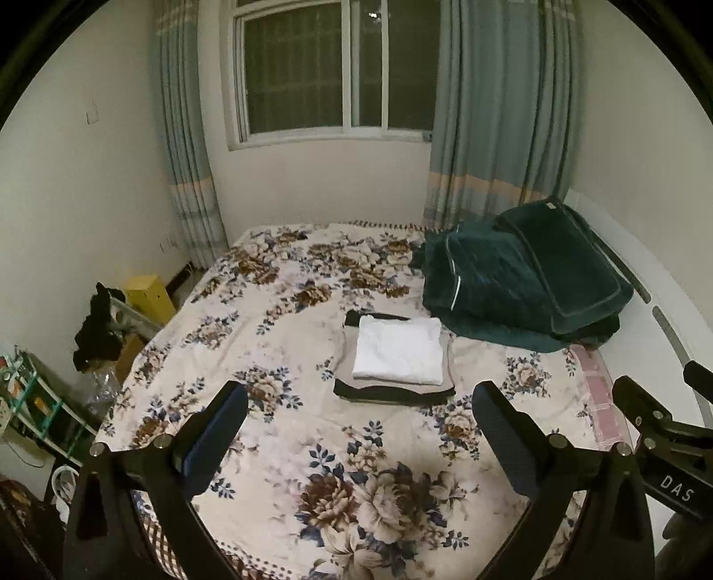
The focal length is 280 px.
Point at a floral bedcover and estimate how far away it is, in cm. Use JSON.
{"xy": [325, 486], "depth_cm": 54.6}
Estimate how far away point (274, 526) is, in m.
0.455
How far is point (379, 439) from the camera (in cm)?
64.3
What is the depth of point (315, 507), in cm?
50.2
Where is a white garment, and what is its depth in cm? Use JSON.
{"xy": [404, 351], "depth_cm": 67.5}
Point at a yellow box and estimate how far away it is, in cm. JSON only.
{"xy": [147, 295], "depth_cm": 138.1}
